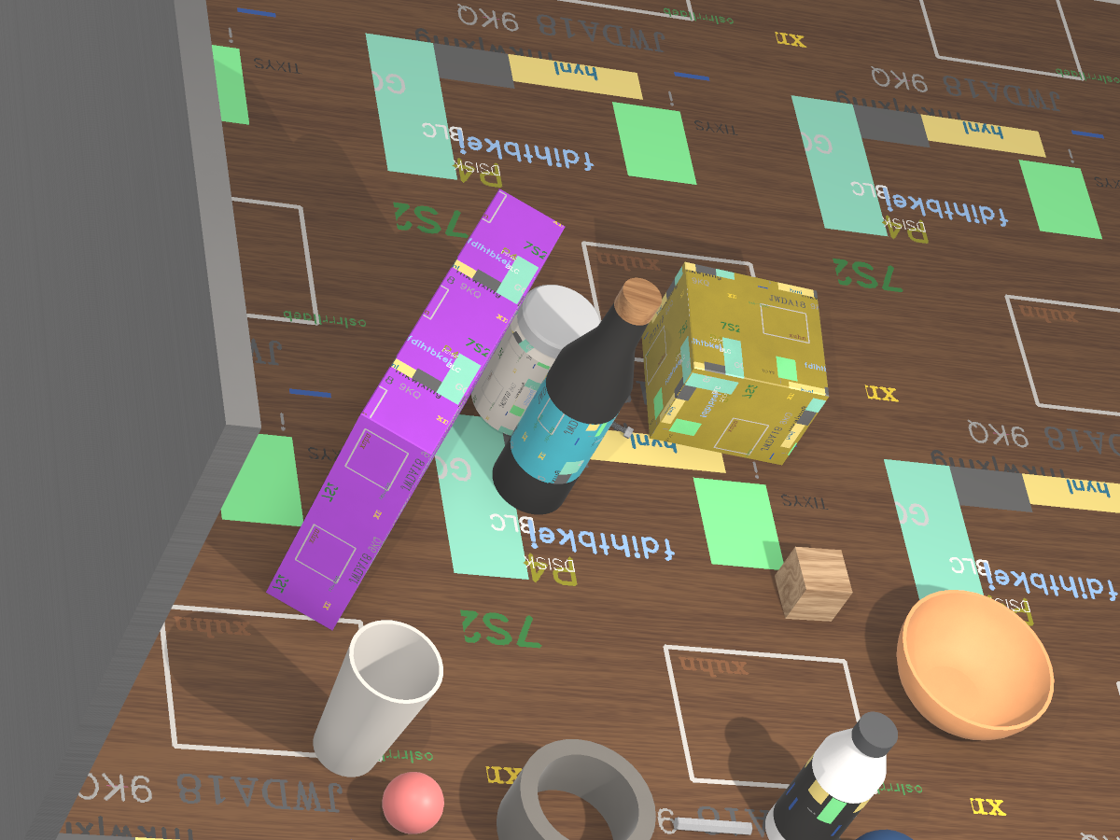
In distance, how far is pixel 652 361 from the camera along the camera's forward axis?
111.55 inches

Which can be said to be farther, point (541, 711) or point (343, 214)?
point (343, 214)

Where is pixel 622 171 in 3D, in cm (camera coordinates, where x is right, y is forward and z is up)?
(5.1, 298.0, 20.6)

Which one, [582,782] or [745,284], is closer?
[582,782]

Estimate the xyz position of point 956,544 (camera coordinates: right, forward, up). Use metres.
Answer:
(0.315, 2.858, -0.099)

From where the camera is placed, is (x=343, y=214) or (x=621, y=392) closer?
(x=621, y=392)

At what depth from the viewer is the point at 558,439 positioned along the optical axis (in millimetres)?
2649

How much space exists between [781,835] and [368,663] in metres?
0.339

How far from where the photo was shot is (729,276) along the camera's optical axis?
2.814m

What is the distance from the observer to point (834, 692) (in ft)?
8.917

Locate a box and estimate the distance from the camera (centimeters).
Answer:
[734,364], 275.8 centimeters

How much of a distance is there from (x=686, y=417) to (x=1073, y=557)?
353mm

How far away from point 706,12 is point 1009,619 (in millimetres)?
668

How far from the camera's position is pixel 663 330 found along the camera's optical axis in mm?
2824

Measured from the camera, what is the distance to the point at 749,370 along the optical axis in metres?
2.760

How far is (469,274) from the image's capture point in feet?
8.326

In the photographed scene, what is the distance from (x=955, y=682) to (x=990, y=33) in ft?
2.472

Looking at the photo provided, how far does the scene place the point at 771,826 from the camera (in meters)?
2.605

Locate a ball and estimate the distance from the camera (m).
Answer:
(413, 803), 2.466 m
